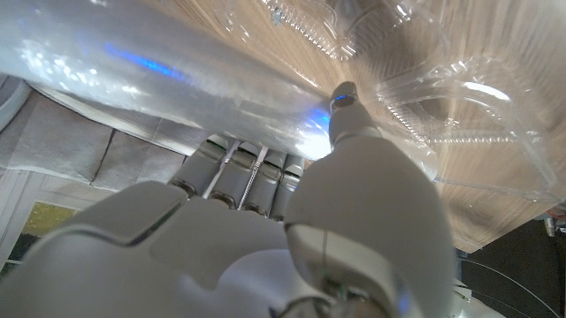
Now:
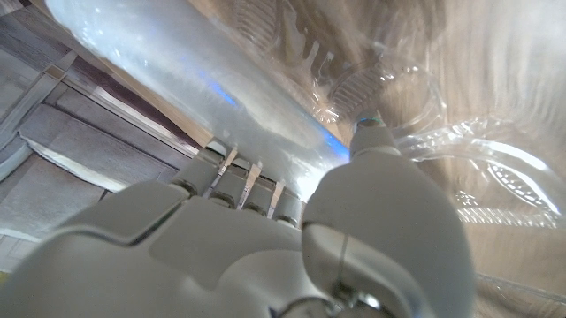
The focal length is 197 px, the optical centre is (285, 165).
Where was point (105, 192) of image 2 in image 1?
[114, 131]
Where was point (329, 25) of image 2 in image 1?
out of view
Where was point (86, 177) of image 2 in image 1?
[91, 116]
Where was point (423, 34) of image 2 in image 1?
out of view
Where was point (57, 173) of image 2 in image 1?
[63, 112]
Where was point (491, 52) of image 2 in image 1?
out of view
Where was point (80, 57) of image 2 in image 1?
out of view
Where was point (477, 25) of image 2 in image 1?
out of view
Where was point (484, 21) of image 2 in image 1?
out of view
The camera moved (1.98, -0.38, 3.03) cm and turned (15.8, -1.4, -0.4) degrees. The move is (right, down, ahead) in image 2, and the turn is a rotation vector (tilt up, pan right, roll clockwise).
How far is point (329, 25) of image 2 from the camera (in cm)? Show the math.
In image 1: out of view, so can't triangulate
Depth by eye: about 12.6 cm
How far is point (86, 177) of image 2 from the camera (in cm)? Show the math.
In image 1: (91, 116)
Lens distortion: small
With the camera's turn undone = (91, 116) rotated by (-15.8, 1.4, 0.4) degrees = (106, 171)
Disparity in x = 106 - 86 = 20 px
Pixels from centre = 106 - 285 = -179 px
Depth = (focal length * move right - pixels from centre * move ahead) / disparity = (197 * 1.98 - (-179) * 3.03) / 20 = (390.06 - (-542.37)) / 20 = 932.43 / 20 = 46.6 cm
